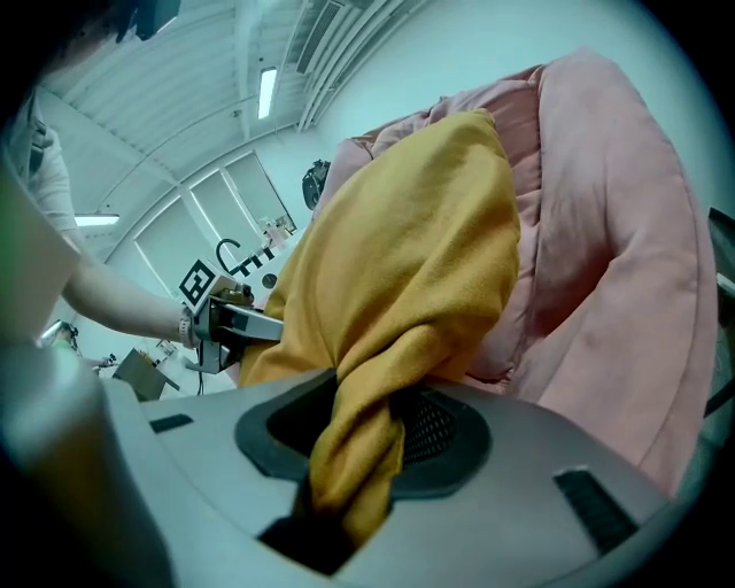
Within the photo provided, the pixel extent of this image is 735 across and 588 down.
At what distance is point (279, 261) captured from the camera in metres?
1.068

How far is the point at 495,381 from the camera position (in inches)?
8.43

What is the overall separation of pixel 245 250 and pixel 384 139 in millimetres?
4250

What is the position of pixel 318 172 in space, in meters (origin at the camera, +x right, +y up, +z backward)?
(-0.627, 1.472, -1.958)

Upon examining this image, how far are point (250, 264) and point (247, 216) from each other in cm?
322.2

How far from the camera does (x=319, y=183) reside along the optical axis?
2.006 metres

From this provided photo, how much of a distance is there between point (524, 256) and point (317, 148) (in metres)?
4.716

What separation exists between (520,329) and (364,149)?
523 millimetres

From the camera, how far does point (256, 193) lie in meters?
3.152

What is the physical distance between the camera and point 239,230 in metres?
3.263

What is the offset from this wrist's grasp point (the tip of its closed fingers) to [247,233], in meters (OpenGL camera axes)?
(-2.703, 1.256, -3.269)

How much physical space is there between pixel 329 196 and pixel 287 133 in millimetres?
4422

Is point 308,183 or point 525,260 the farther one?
point 308,183

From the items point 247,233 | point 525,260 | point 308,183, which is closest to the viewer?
point 525,260

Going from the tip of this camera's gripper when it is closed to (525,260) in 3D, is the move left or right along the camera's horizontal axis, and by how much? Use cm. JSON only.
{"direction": "right", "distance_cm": 22.3}

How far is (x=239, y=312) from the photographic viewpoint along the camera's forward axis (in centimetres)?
18.0

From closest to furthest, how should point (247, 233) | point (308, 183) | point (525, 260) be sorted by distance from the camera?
point (525, 260), point (308, 183), point (247, 233)

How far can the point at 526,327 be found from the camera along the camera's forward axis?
0.618 ft

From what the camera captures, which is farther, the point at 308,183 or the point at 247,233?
the point at 247,233

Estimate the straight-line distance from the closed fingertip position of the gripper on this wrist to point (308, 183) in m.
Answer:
2.524

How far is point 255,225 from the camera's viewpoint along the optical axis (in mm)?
3385

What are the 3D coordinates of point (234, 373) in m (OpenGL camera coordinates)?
(-0.303, -0.199, -0.315)

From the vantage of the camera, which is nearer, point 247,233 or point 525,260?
point 525,260

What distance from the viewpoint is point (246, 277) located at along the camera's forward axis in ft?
3.264

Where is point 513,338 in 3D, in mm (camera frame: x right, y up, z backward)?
(203, -71, -192)

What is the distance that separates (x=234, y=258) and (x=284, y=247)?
340.7 centimetres
